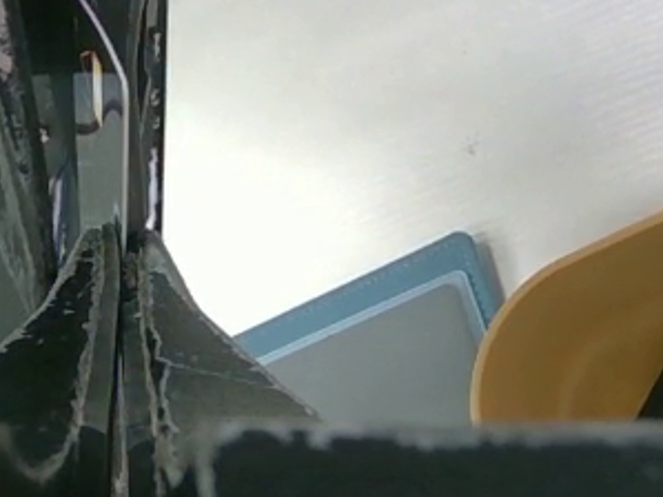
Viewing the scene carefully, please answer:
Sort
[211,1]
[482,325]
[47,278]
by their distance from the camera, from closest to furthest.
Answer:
[47,278], [482,325], [211,1]

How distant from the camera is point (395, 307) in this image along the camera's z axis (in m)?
0.325

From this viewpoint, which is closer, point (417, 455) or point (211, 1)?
point (417, 455)

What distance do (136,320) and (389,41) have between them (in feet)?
0.957

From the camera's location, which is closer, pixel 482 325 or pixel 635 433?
pixel 635 433

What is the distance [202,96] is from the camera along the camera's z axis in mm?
431

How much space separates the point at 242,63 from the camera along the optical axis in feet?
1.389

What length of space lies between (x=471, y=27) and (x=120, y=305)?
27.4 centimetres

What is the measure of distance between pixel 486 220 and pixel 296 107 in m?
0.104

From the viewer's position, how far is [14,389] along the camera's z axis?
0.083 m

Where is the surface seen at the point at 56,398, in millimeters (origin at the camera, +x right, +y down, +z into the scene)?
(-24, 13, 81)

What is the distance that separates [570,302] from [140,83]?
0.462 feet

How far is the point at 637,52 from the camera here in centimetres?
31.7

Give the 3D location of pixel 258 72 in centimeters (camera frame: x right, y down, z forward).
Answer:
(-3.2, -7.7, 41.6)

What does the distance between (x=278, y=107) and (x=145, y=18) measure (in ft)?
0.750

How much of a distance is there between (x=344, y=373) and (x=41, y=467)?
0.946 feet

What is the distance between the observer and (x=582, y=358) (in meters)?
0.276

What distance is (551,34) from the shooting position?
33.7 cm

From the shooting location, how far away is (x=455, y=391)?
0.996 ft

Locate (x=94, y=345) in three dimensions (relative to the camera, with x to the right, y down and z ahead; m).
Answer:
(-0.024, 0.010, 0.095)

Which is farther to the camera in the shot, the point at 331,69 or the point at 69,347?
the point at 331,69

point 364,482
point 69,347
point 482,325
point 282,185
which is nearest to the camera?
point 364,482

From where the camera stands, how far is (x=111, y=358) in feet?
0.305
